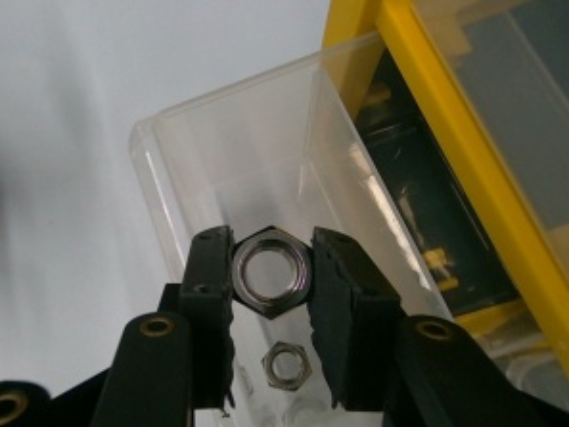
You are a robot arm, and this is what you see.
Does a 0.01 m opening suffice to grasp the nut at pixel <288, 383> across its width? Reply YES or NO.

NO.

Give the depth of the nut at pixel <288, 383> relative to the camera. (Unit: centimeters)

~18.3 cm.

